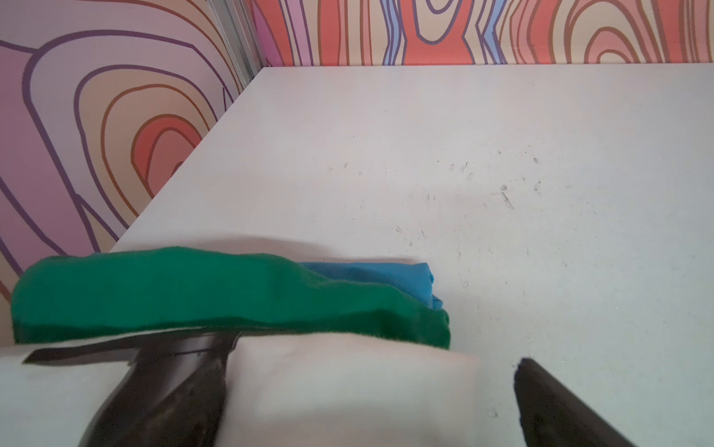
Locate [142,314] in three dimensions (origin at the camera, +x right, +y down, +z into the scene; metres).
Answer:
(-0.095, 0.038, 0.139)

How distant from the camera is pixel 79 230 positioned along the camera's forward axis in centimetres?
27.5

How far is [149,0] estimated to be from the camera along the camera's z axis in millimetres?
305

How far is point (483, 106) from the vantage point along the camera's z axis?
0.297 metres

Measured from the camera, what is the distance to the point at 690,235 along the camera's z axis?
18.4 cm

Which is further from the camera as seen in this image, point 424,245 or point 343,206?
point 343,206

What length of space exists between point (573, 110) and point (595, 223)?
134mm

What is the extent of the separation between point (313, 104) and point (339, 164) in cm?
10.9

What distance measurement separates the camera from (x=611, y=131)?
24.9cm

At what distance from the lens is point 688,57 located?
0.320m

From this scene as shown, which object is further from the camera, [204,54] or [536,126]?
[204,54]

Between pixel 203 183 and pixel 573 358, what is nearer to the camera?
pixel 573 358

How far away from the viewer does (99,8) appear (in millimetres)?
265

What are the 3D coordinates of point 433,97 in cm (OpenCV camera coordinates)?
(8.6, -13.1, 32.0)

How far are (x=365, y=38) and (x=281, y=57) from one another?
136 mm

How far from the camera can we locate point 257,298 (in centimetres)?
13.6

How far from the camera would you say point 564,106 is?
11.00 inches

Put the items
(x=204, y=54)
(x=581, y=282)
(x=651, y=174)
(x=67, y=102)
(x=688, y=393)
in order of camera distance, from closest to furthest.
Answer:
(x=688, y=393)
(x=581, y=282)
(x=651, y=174)
(x=67, y=102)
(x=204, y=54)

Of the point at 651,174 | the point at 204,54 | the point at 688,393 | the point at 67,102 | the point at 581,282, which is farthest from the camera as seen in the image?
the point at 204,54

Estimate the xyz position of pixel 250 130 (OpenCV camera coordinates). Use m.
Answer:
(-0.115, -0.096, 0.327)

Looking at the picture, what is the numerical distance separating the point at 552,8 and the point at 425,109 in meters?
0.196

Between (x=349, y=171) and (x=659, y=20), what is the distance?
15.17 inches

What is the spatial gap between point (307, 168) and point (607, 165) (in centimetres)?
25.2
